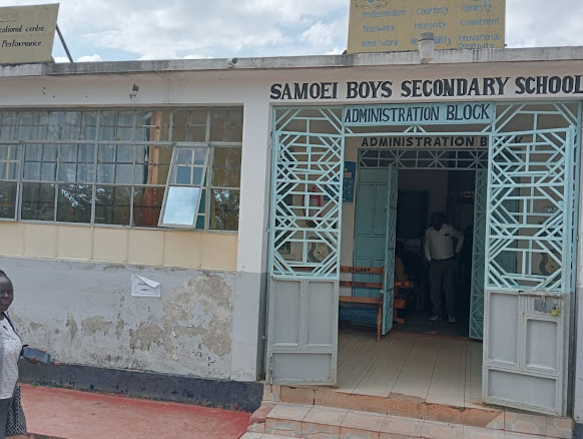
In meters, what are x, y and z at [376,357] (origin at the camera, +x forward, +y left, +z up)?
(6.41, -1.00, -1.62)

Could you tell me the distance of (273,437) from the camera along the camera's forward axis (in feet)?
15.6

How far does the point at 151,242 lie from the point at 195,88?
1.71 metres

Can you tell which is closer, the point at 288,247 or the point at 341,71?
the point at 341,71

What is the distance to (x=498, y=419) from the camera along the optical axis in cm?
471

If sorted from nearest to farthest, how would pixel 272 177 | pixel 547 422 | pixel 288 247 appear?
pixel 547 422, pixel 272 177, pixel 288 247

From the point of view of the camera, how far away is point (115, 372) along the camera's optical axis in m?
5.98

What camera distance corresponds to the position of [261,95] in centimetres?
559

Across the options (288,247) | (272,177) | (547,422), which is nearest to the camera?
(547,422)

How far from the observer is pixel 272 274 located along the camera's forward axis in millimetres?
5511

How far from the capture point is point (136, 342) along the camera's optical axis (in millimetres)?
5929

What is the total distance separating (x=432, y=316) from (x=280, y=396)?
4.08 m

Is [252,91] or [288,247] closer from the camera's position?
[252,91]

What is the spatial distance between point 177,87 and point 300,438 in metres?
3.72

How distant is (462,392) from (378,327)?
6.83 feet

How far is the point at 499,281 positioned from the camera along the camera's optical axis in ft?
17.6

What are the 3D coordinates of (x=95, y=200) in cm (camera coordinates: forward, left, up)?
(622, 220, 21)

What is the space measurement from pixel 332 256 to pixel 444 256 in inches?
134

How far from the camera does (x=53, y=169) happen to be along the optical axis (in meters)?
6.40

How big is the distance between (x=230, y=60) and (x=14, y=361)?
326 cm

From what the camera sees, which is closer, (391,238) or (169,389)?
(169,389)

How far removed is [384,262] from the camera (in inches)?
308

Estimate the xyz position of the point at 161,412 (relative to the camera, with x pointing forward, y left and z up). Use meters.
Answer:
(5.51, 1.30, -1.93)
